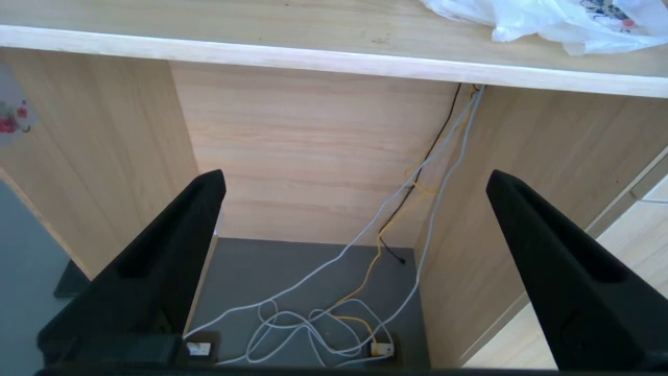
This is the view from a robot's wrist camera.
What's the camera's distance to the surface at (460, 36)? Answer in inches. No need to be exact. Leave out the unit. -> 13
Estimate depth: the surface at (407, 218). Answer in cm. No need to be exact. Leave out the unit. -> 118
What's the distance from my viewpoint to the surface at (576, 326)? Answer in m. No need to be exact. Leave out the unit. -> 0.09
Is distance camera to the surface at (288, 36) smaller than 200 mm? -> no
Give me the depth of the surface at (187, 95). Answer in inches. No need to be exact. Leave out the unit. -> 35
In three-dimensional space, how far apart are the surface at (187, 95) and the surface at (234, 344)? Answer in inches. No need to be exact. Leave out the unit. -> 29
